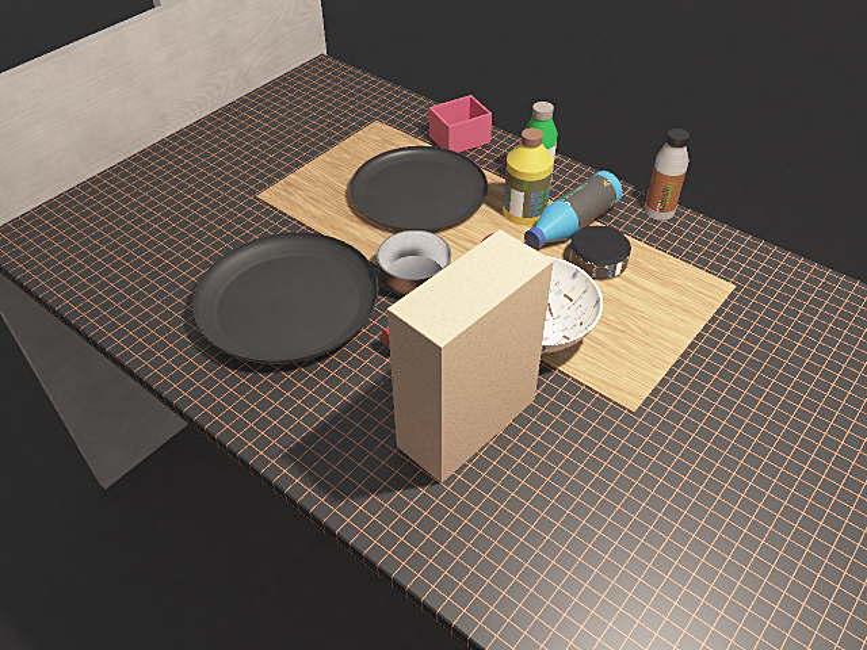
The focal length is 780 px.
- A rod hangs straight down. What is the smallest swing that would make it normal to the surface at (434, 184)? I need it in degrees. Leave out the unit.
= 0
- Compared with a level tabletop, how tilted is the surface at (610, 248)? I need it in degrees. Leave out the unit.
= 0
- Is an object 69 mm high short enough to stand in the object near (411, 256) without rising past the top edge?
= Nope.
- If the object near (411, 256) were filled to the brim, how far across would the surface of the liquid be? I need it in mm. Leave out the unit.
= 99
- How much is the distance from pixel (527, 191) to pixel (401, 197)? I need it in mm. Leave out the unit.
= 210
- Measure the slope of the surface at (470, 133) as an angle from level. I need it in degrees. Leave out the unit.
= 90
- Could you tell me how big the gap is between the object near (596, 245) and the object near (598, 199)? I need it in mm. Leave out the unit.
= 7
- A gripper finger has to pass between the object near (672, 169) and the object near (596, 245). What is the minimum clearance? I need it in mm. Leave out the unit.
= 99
